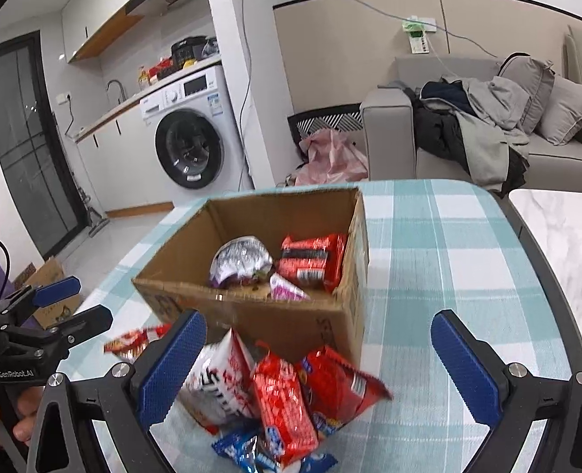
Which of the two, the silver-and-purple foil bag at (x=240, y=263) or the blue cookie packet at (x=272, y=466), is further from the camera?
Answer: The silver-and-purple foil bag.
Find the depth of the open cardboard box at (x=262, y=321).
Answer: 183 mm.
Measure how far pixel (x=401, y=327) and the red biscuit packet at (x=282, y=410) are from each other.
Answer: 162 mm.
Is the small pink-purple sachet at (x=286, y=288) at a shallower depth than pixel (x=508, y=64)? True or false?
Answer: True.
Depth reading at pixel (x=262, y=464)?
Answer: 139 mm.
Distance of the red biscuit packet at (x=282, y=410) from camera < 300 mm? True or false?
Answer: True.
I'm wondering how far the blue cookie packet at (x=272, y=466) is from the open cardboard box at (x=262, y=321).
Answer: 108 mm.
What's the depth to pixel (x=162, y=58)?
Answer: 1726 mm.
